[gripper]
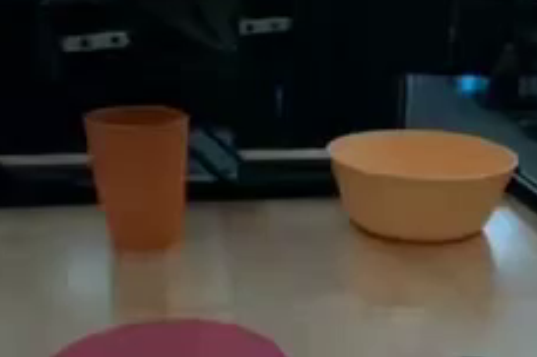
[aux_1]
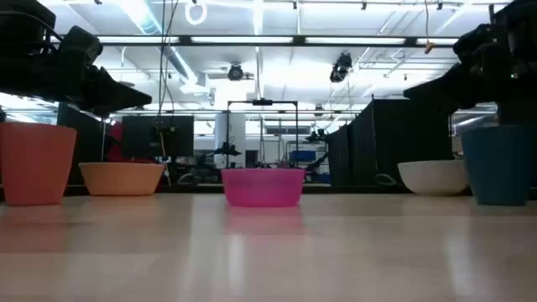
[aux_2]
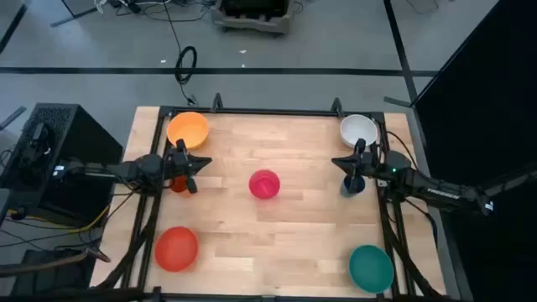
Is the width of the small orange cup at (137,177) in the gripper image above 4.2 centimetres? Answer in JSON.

{"result": true}

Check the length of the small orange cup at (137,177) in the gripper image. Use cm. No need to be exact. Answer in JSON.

{"result_cm": 12}

